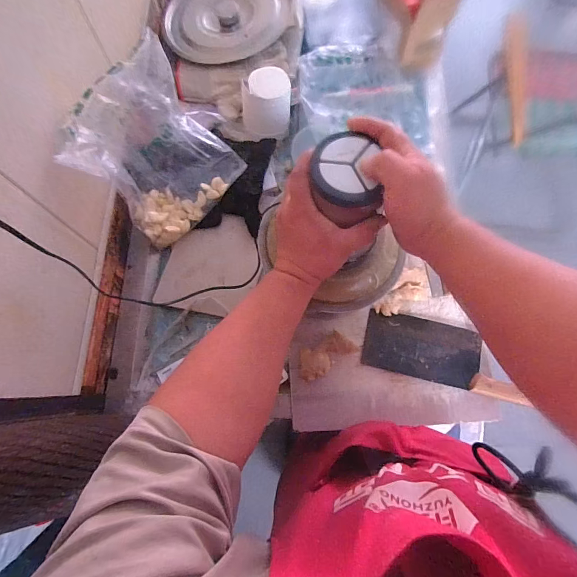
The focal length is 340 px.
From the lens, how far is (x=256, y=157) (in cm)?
65.2

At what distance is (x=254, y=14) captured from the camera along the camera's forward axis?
77.8cm

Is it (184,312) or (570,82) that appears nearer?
(184,312)

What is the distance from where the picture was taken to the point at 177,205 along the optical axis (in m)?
0.612

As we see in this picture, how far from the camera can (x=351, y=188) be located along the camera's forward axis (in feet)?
1.091

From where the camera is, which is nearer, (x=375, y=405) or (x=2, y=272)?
(x=2, y=272)

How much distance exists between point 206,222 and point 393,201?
42.4 cm

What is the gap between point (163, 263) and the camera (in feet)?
2.064

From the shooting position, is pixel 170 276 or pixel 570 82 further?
pixel 570 82

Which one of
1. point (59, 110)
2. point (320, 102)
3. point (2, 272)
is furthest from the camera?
point (320, 102)

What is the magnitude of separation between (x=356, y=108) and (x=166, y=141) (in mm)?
392

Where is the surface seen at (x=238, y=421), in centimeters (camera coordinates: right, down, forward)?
(-4.5, 12.0, 30.9)

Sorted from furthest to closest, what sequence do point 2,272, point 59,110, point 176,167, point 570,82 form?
1. point 570,82
2. point 176,167
3. point 59,110
4. point 2,272

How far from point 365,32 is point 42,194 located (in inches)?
28.16

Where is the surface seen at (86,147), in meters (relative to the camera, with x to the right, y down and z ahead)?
(-0.269, -0.187, 0.456)

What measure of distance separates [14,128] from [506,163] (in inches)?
76.68

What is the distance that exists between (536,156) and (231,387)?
1829 mm

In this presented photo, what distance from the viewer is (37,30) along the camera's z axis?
412mm

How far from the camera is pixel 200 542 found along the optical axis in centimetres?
23.1

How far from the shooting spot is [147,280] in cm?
61.6

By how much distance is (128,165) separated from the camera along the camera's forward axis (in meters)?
0.530

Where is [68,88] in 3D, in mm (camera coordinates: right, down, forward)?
(-293, -267, 456)

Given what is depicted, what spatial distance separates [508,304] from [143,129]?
0.535m
